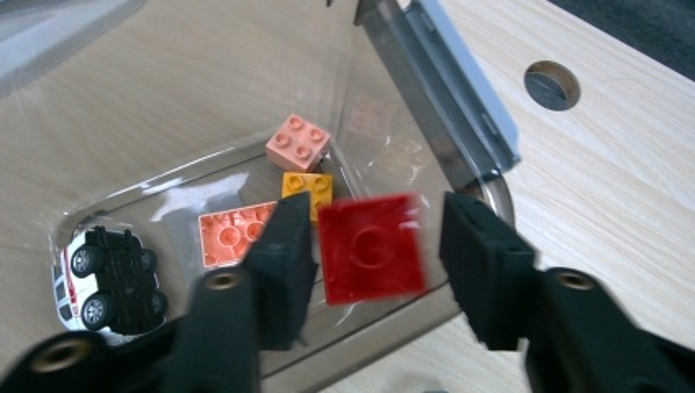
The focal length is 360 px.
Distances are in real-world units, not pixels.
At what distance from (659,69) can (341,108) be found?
0.30 m

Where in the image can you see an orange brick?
(307,184)

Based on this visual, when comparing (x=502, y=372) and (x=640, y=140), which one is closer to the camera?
(x=502, y=372)

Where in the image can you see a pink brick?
[297,143]

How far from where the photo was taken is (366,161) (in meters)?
0.22

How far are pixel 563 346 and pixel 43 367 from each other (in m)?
0.08

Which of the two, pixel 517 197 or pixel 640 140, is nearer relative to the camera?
pixel 517 197

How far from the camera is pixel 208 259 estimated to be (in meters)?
0.21

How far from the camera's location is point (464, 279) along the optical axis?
8.3 cm

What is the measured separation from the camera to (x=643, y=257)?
25.9 centimetres

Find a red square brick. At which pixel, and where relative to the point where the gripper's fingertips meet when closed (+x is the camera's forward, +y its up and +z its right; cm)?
[369, 249], offset (-1.6, -0.8, -0.3)

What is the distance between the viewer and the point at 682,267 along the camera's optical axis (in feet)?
0.85

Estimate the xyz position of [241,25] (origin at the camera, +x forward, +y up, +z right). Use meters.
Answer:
(0.291, 0.140, -0.086)

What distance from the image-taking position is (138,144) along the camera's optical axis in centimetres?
25.2

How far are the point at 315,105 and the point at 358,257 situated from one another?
19.8 centimetres

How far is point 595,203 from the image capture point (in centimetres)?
26.9

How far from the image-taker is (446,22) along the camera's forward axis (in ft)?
0.47

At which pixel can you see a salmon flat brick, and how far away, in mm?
[230,234], 213 mm

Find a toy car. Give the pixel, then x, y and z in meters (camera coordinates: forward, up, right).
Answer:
(105,279), at (0.184, -0.043, -0.126)

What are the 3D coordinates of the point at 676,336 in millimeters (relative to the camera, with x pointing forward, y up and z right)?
(243, -96, 226)

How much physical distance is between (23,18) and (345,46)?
10.36 inches

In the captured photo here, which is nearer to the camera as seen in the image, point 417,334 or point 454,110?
point 417,334
